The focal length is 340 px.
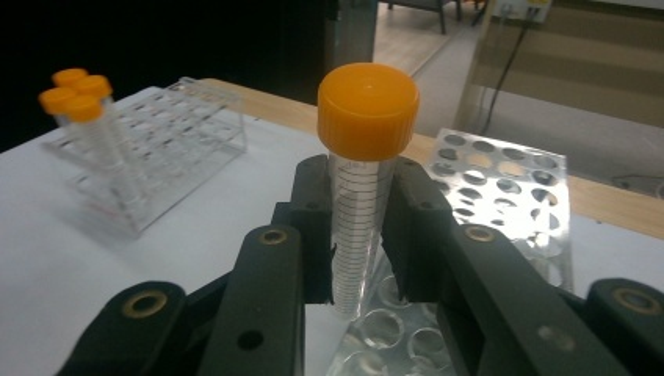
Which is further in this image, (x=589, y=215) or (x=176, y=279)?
(x=589, y=215)

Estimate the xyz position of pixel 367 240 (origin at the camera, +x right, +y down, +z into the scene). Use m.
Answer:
(0.009, 0.014, 0.090)

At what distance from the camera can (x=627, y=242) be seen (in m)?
0.31

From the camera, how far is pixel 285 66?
1395 mm

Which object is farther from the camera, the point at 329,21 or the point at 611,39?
the point at 329,21

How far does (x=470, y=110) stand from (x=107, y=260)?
5.070 ft

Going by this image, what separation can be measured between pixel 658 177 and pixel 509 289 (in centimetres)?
197.3

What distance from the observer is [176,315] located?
54 mm

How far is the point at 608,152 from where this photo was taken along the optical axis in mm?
1606

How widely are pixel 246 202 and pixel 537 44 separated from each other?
130.4 centimetres

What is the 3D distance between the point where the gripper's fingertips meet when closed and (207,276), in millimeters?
199

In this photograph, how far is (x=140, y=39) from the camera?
2.901 ft

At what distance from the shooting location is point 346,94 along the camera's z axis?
0.06m

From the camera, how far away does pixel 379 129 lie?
6.0 cm

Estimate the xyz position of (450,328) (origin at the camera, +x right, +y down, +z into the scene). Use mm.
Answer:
(26, 31, 74)

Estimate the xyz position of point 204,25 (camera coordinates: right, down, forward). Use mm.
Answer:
(-402, -512, 1071)

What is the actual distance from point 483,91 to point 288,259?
1545 millimetres

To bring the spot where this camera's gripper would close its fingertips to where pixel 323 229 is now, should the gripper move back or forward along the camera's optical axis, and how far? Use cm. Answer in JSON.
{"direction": "back", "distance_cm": 3.5}

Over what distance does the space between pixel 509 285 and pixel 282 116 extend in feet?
1.53

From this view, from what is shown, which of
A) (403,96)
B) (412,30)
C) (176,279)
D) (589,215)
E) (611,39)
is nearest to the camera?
(403,96)

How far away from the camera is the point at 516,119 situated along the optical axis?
1.83 m

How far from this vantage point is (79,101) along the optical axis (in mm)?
228

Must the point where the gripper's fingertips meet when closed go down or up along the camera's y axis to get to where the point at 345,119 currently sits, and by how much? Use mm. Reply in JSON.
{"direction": "up", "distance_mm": 18}

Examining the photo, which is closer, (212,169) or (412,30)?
(212,169)

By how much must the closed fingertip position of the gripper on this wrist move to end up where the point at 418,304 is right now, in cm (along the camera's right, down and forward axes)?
(3.6, 5.3, 6.0)

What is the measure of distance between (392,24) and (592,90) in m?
2.43

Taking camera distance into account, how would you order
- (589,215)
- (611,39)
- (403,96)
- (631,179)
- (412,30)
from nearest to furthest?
(403,96), (589,215), (611,39), (631,179), (412,30)
